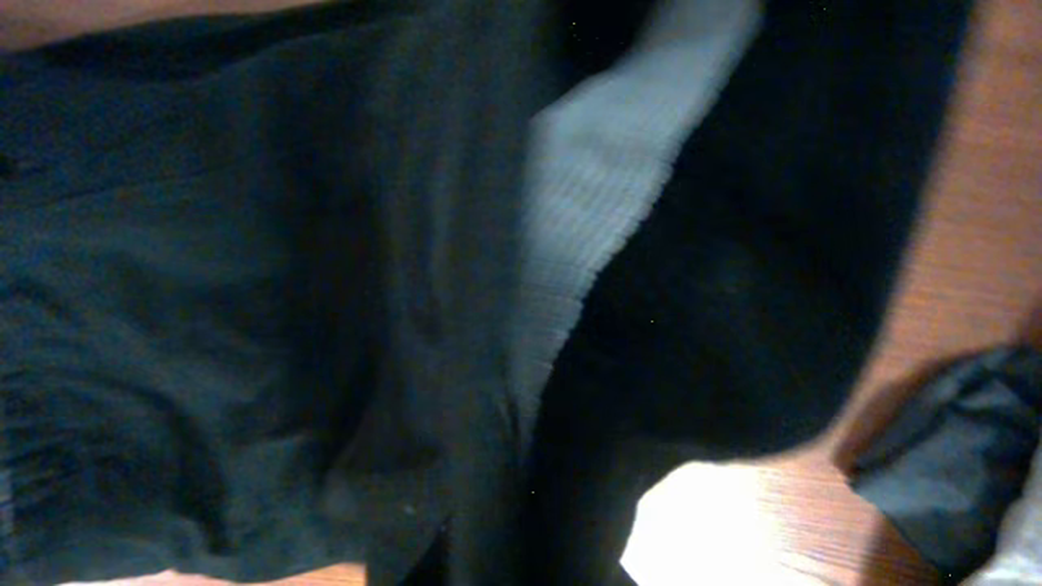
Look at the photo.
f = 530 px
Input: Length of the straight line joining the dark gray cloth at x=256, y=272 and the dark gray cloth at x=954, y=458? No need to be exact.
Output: 386 mm.
